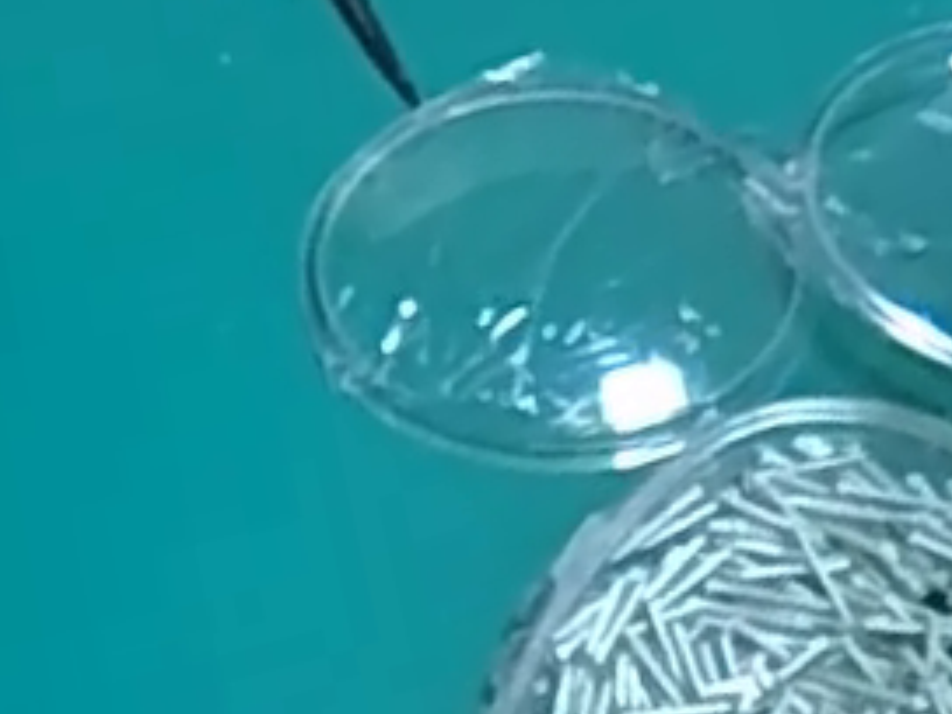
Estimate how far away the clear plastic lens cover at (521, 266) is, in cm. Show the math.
Endpoints: (302, 266), (796, 266)
Real size ≈ 12.0 cm
Size in the image = 796 − 302 = 494 px
Focal length ≈ 2090 px
Depth = focal length × real size / size in the image = 2090 × 12.0 / 494 = 50.8 cm
